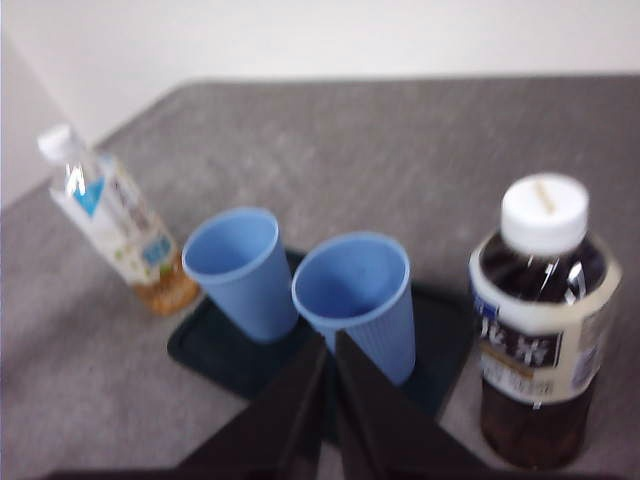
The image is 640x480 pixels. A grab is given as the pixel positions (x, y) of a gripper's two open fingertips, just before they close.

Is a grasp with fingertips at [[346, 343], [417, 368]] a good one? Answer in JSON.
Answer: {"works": false, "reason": "finger_hits_object"}

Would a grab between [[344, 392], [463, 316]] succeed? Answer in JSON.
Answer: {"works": false, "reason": "slips"}

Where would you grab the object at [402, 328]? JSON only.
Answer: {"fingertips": [[298, 323], [423, 294]]}

